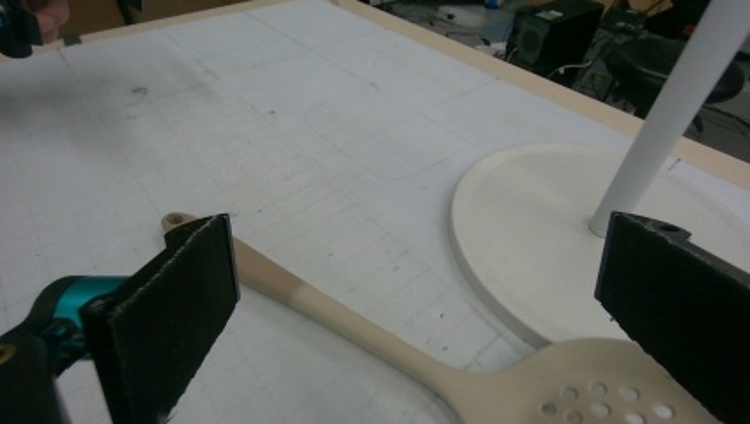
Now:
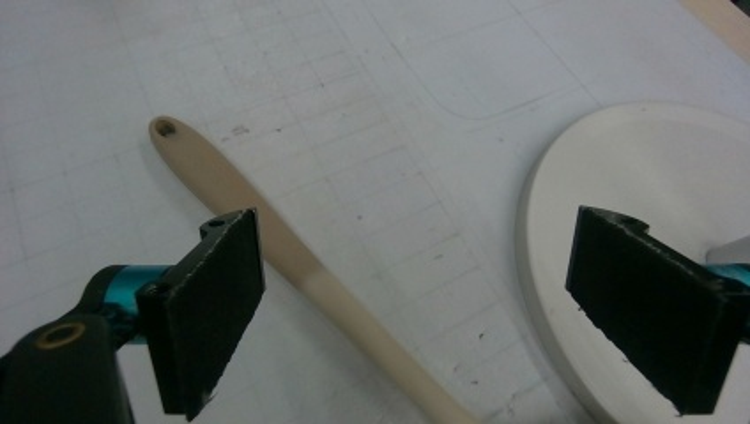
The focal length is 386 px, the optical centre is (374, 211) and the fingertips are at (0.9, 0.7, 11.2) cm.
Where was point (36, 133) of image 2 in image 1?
[71, 245]
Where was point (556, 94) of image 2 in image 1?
[457, 154]
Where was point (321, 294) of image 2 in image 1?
[308, 302]
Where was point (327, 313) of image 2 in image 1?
[315, 317]
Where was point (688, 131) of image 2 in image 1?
[553, 157]
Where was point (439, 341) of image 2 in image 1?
[410, 325]
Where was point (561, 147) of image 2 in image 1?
[465, 183]
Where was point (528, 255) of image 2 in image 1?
[462, 253]
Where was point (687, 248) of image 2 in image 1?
[575, 225]
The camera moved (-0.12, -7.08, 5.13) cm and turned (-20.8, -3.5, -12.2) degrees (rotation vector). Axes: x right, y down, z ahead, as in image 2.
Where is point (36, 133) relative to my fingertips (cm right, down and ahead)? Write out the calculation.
Same point in image 1: (71, 245)
Lens distortion: small
With the camera's turn undone = (71, 245) rotated by (20.8, 3.5, 12.2) degrees = (104, 39)
Disparity in y = 39 − 133 = -94 px
Pixels from centre = 39 − 211 = -172 px
Depth = (focal length × move down − pixels from centre × move ahead) / disparity = (386 × (-7.08) − (-172) × 5.13) / (-94) = (-2732.88 − (-882.36)) / (-94) = -1850.52 / (-94) = 19.7 cm
Right of the camera ≈ -17.5 cm
Down from the camera ≈ -4.0 cm
From the fingertips = (right, down, depth) − fingertips = (-17.5, -4.0, 19.7) − (0.9, 0.7, 11.2) = (-18.4, -4.7, 8.5) cm
Would the fingertips close on that exact spot? no
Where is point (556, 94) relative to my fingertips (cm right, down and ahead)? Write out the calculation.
Same point in image 1: (457, 154)
Lens distortion: small
With the camera's turn undone = (457, 154) rotated by (20.8, 3.5, 12.2) degrees = (522, 20)
Disparity in y = 20 − 94 = -74 px
Pixels from centre = 20 − 211 = -191 px
Depth = (focal length × move down − pixels from centre × move ahead) / disparity = (386 × (-7.08) − (-191) × 5.13) / (-74) = (-2732.88 − (-979.83)) / (-74) = -1753.05 / (-74) = 23.7 cm
Right of the camera = (x − centre x) × depth / focal length = (556 − 374) × 23.7 / 386 = 11.2 cm
Down from the camera = (y − centre y) × depth / focal length = (94 − 211) × 23.7 / 386 = -7.2 cm
From the fingertips = (right, down, depth) − fingertips = (11.2, -7.2, 23.7) − (0.9, 0.7, 11.2) = (10.3, -7.9, 12.5) cm
Would the fingertips close on that exact spot? no
